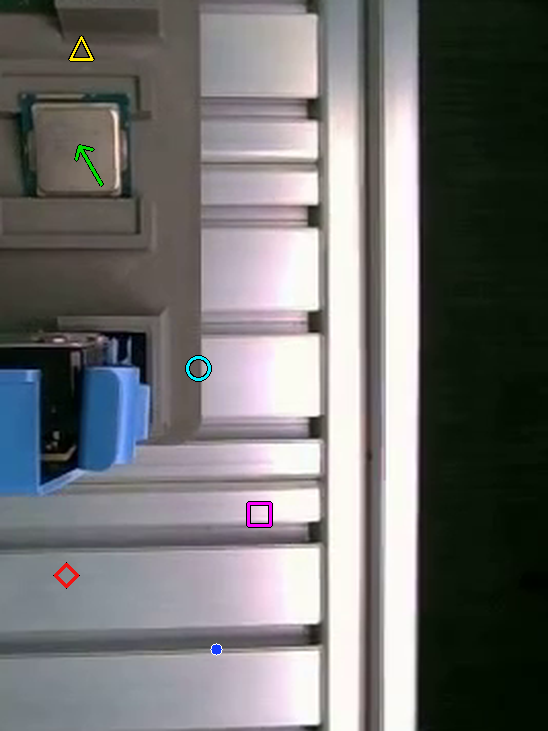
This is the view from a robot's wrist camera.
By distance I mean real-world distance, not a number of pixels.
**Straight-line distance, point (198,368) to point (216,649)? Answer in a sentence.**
It's about 10.7 centimetres.

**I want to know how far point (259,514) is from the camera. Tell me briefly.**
Maybe 30.7 centimetres.

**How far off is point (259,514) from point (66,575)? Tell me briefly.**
Looks like 7.5 centimetres.

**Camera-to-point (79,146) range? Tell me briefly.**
Estimated at 27.4 centimetres.

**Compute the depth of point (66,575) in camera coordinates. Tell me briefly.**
29.8 centimetres.

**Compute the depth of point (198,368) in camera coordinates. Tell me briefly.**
Looks like 29.3 centimetres.

